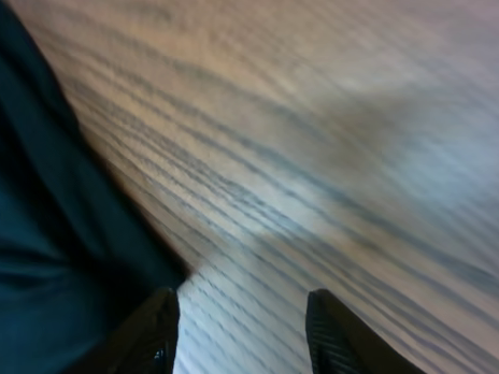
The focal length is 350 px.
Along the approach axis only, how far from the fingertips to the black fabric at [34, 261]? Around 6.0 cm to go.
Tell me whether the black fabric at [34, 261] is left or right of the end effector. Left, that's it.
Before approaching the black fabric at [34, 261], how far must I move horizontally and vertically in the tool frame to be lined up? Move the gripper 9.7 cm to the left and 3.2 cm down.
